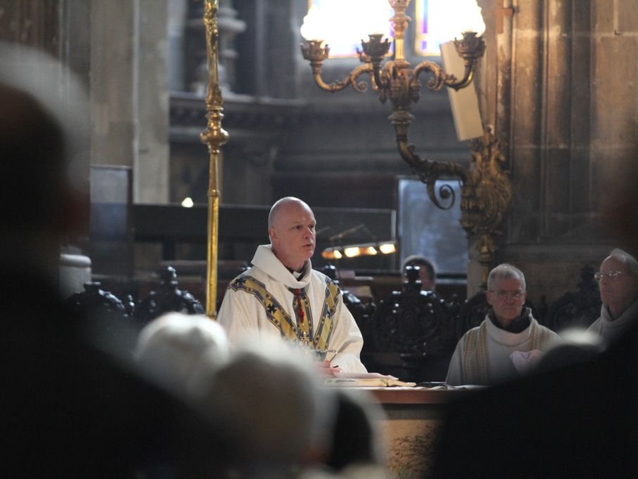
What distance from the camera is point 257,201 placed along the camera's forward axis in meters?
42.4

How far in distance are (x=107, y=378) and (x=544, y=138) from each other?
1526cm

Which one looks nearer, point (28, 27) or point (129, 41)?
point (28, 27)

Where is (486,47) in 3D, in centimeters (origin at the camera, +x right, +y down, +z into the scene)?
(122, -140, 2032)

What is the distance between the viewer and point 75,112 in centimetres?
561

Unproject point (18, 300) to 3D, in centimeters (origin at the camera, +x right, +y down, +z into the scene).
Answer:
(-56, 11, 520)

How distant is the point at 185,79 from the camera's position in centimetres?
4209

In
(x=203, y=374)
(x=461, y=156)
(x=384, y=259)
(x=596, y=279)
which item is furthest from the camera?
(x=461, y=156)

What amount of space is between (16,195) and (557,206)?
589 inches

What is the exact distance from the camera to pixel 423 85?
135 ft

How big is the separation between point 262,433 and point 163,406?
1.72ft

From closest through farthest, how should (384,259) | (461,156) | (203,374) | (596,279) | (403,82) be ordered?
(203,374), (596,279), (403,82), (384,259), (461,156)

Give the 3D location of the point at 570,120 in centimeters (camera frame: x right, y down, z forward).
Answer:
(183, -86, 2018)

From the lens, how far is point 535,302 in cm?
1967

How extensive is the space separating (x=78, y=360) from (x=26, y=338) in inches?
4.3

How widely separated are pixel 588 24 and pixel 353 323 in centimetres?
588

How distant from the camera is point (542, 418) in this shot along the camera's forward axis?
5151 millimetres

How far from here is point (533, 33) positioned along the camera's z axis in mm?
20107

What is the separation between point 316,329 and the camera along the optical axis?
14.6m

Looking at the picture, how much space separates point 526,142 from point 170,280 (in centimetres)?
330

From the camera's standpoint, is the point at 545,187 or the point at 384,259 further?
the point at 384,259

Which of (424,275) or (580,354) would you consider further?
(424,275)

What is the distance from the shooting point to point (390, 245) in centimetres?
2730
